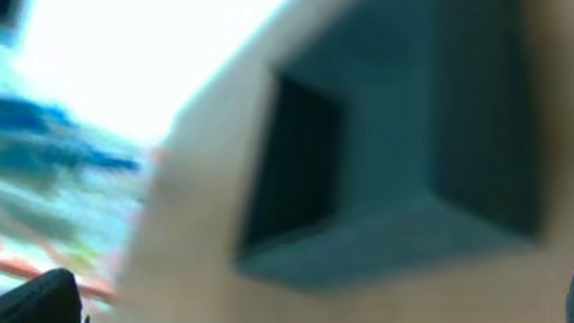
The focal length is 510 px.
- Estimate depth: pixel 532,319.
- Roughly 9.0 inches from the viewpoint.
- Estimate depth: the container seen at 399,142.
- Roughly 14.1 inches from the viewpoint.
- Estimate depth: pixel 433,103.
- Roughly 9.2 inches from the viewpoint.
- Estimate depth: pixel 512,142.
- Roughly 10.2 inches from the viewpoint.
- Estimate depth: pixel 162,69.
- Roughly 41.1 inches from the viewpoint.
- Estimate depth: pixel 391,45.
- Roughly 15.1 inches from the viewpoint.
